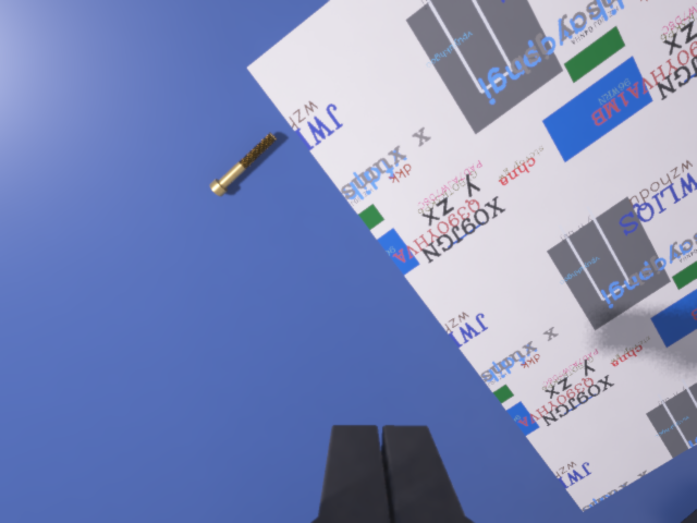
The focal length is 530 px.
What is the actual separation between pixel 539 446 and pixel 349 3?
193 mm

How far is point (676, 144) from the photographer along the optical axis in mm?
186

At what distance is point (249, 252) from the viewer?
0.210 metres

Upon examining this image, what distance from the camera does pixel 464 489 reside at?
0.269 metres

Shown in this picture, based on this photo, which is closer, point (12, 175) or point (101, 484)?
point (12, 175)

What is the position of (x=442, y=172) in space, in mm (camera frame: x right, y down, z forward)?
(32, -30, 180)

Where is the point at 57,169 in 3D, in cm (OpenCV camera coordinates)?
(-10.6, -3.3, 19.1)

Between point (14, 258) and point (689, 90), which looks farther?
point (14, 258)

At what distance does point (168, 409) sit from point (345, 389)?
0.079 metres

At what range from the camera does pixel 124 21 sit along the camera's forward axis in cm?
17.6

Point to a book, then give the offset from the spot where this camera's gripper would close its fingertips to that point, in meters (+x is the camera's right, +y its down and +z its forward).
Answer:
(527, 199), offset (0.057, -0.064, 0.075)

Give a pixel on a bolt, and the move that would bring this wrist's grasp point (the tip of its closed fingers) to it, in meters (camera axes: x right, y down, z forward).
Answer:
(241, 166), offset (-0.046, -0.076, 0.080)

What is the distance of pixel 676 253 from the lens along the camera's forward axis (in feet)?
0.662

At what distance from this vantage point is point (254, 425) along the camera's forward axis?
240mm

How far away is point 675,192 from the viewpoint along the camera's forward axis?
19.2 centimetres

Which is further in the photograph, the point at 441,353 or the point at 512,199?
the point at 441,353

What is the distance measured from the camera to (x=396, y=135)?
174mm

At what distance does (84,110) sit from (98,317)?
81 mm
